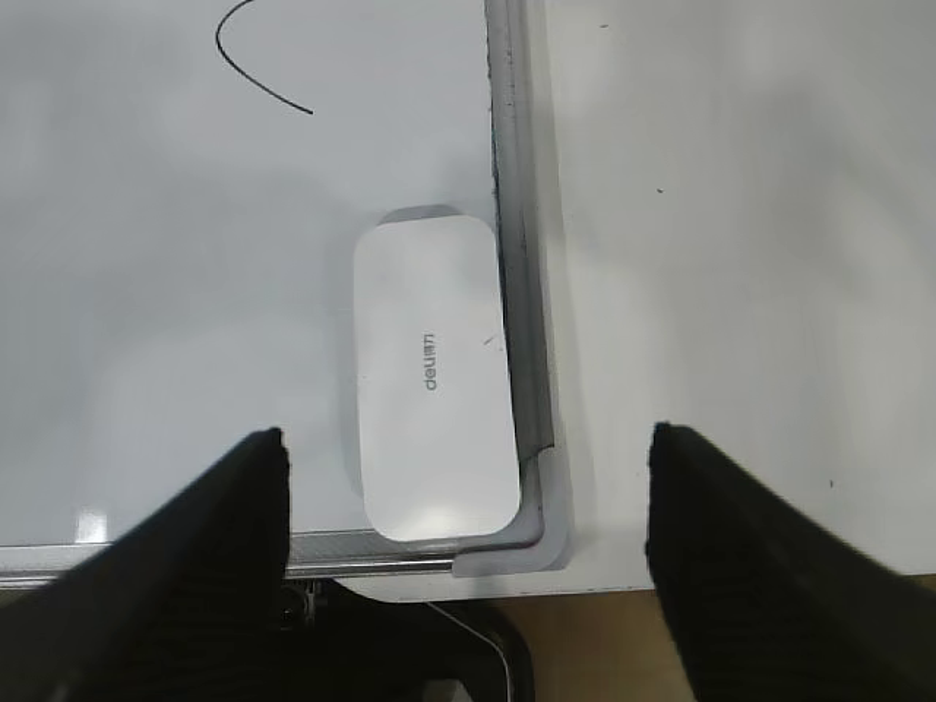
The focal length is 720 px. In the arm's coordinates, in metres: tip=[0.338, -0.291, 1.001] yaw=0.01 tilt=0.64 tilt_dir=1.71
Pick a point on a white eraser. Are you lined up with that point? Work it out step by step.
White eraser: at (440, 468)
Spot straight below the gripper: (495, 473)
Offset right in the image ≈ -0.021 m
Offset up in the image ≈ 0.002 m
Image right, in the arm's axes = (cos(yaw), sin(yaw)) = (cos(0.01), sin(0.01)) = (1.000, 0.010)
Image up, in the arm's axes = (-sin(yaw), cos(yaw)) = (-0.010, 1.000)
Move = offset right × image right + offset up × image up = -0.021 × (1.000, 0.010) + 0.002 × (-0.010, 1.000) = (-0.021, 0.002) m
Goal = tip + move = (0.338, -0.291) + (-0.021, 0.002) = (0.317, -0.289) m
Length of the move = √((-0.021)² + 0.002²) = 0.021 m
Lined up (within 0.02 m)? 0.021 ≥ 0.02, so no
